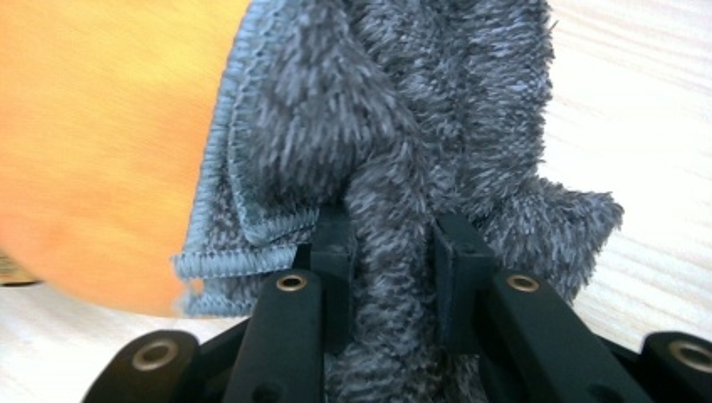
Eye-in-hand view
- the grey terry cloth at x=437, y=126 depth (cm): 9
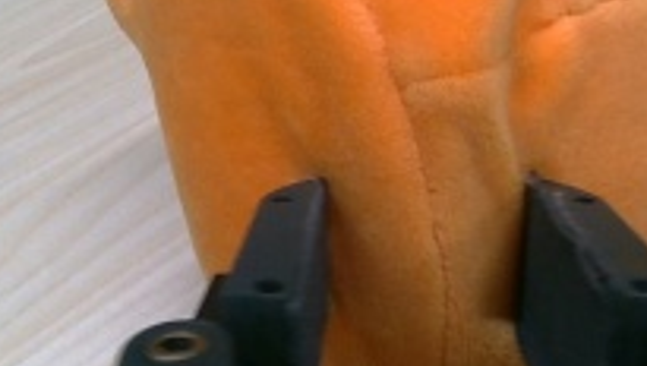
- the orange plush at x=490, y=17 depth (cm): 11
